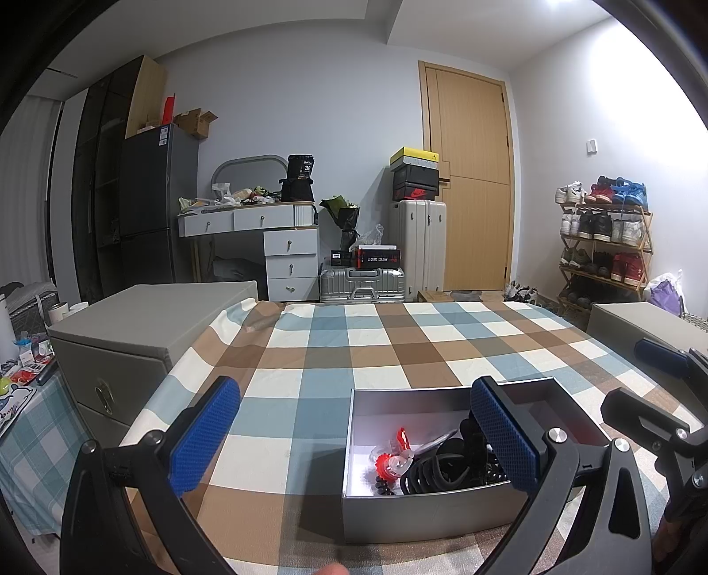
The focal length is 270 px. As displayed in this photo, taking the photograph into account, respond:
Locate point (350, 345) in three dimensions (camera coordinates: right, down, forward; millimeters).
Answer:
(-7, 64, 406)

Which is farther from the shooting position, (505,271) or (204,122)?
(505,271)

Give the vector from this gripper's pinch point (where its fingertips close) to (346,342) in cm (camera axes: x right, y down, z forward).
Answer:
(-1.2, 2.7, 28.7)

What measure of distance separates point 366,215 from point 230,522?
83.47 inches

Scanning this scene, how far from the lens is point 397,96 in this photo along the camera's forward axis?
177.0cm

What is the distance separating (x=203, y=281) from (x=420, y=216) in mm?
1605

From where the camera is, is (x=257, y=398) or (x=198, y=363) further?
(x=198, y=363)

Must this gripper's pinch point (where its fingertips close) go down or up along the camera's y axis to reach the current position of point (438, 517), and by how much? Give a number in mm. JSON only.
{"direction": "down", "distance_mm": 82}

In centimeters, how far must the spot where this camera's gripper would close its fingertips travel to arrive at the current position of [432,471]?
8.2

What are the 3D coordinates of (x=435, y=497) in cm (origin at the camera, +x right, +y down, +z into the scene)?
(3.9, 9.4, 10.3)

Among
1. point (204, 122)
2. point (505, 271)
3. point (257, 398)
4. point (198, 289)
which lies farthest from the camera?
point (505, 271)

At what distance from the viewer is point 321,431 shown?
0.764 ft

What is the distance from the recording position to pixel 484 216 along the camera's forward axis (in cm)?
214.5

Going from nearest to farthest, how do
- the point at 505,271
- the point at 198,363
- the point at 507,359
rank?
the point at 198,363, the point at 507,359, the point at 505,271

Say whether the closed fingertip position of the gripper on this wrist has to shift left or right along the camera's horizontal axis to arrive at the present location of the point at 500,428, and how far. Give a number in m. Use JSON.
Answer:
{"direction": "right", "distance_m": 0.050}

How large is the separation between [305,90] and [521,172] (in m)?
2.047

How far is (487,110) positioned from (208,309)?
272.5 cm

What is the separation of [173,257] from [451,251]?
218.4 cm

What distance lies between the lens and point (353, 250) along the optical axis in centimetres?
154.8

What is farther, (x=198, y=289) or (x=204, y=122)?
(x=204, y=122)

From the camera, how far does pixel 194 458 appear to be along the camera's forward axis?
0.204ft

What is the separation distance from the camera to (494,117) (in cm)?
185.8

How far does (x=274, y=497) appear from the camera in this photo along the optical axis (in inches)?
6.18

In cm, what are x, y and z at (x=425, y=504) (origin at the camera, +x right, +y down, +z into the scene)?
(3.5, 9.9, 10.4)

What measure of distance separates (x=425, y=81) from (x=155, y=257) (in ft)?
8.474

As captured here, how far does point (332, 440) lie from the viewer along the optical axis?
22.2 cm

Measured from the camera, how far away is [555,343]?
38.3 cm
